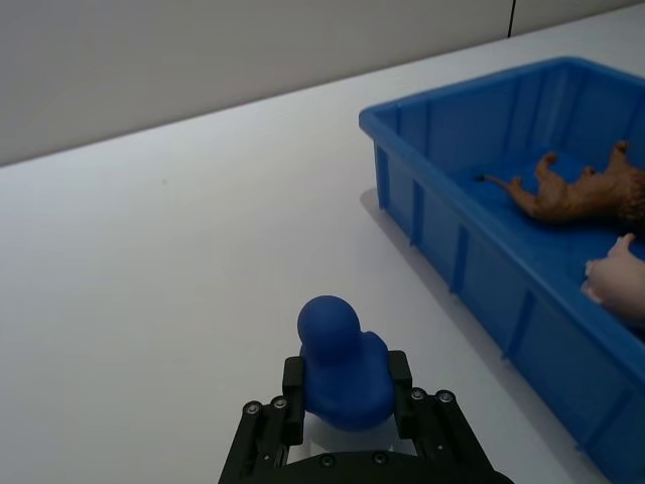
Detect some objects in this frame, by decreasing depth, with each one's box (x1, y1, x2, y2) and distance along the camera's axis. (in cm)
1. brown lion figurine: [480, 140, 645, 232], 22.7 cm
2. pink pig figurine: [582, 234, 645, 328], 17.8 cm
3. blue plastic bin: [360, 58, 645, 484], 14.1 cm

